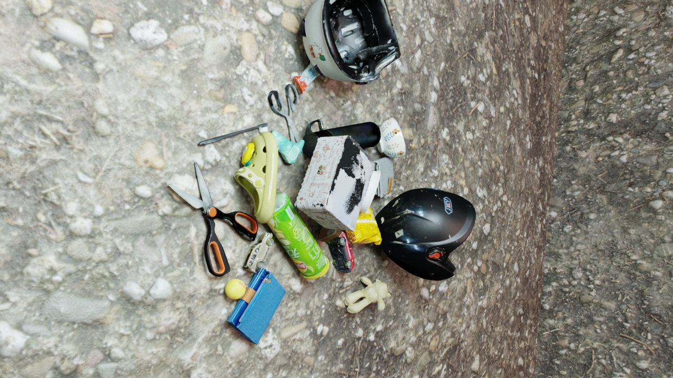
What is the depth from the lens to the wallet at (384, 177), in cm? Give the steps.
Opposite edges: (383, 157), (386, 195)
Real size across the view: about 10.8 cm
Apparent size = sqrt((386 - 383)^2 + (195 - 157)^2) = 38 px
Focal length: about 480 px
Depth = focal length * real size / apparent size = 480 * 10.8 / 38 = 136.4 cm
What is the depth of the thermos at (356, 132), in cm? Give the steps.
Opposite edges: (303, 139), (379, 128)
Real size across the view: about 18.9 cm
Apparent size = sqrt((379 - 303)^2 + (139 - 128)^2) = 77 px
Depth = focal length * real size / apparent size = 480 * 18.9 / 77 = 117.8 cm
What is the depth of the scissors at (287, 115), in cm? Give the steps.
Opposite edges: (285, 86), (299, 152)
Real size across the view: about 15.2 cm
Apparent size = sqrt((299 - 285)^2 + (152 - 86)^2) = 67 px
Depth = focal length * real size / apparent size = 480 * 15.2 / 67 = 108.9 cm
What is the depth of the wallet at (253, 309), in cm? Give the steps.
Opposite edges: (274, 276), (240, 333)
Real size across the view: about 13.9 cm
Apparent size = sqrt((274 - 240)^2 + (333 - 276)^2) = 66 px
Depth = focal length * real size / apparent size = 480 * 13.9 / 66 = 101.1 cm
